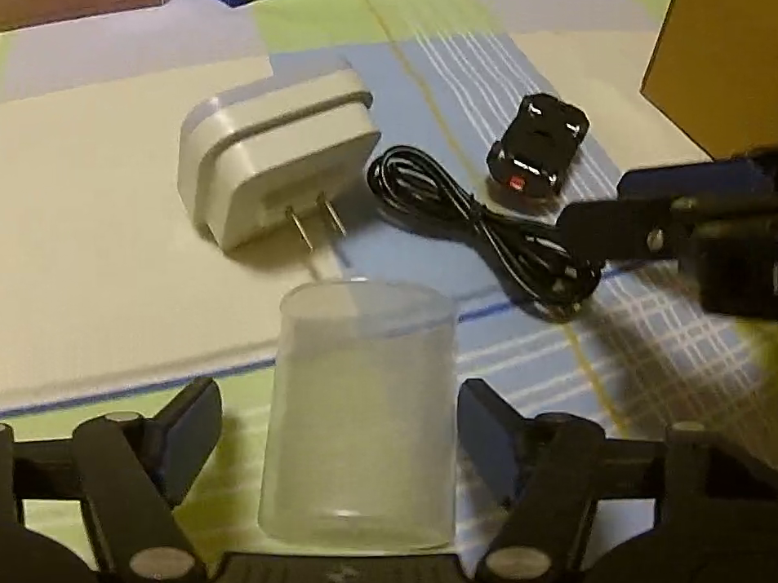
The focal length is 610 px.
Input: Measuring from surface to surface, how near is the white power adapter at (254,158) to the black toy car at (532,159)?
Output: Around 5.7 centimetres
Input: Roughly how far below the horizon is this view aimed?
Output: Around 53 deg
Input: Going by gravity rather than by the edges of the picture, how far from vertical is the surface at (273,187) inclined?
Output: Around 11 deg
